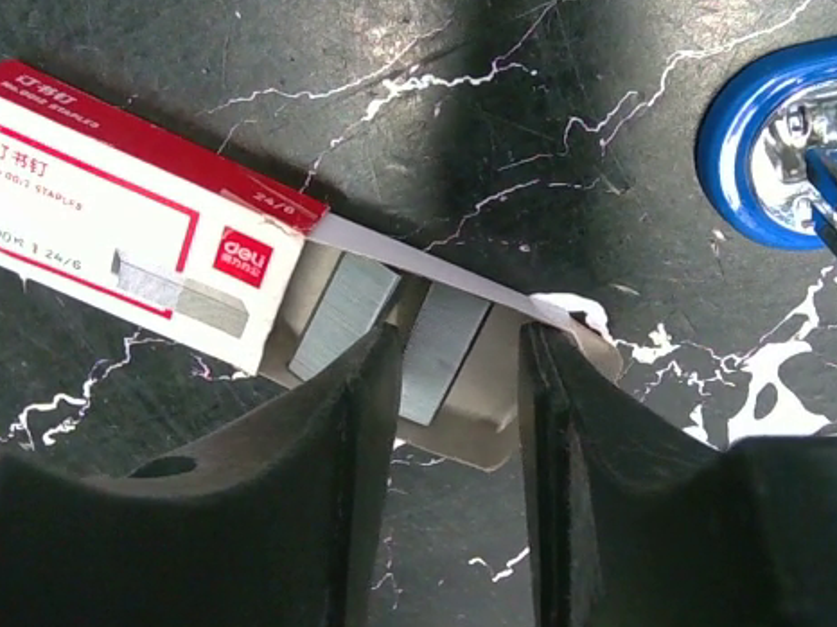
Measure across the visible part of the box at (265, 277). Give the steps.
Actual size ~ 3.9 cm
Endpoints: (227, 362), (303, 195)
Size in the image = sqrt((303 - 227)**2 + (362 - 195)**2) = 183 px
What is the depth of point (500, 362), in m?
0.160
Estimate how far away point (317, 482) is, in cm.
7.1
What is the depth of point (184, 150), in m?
0.138
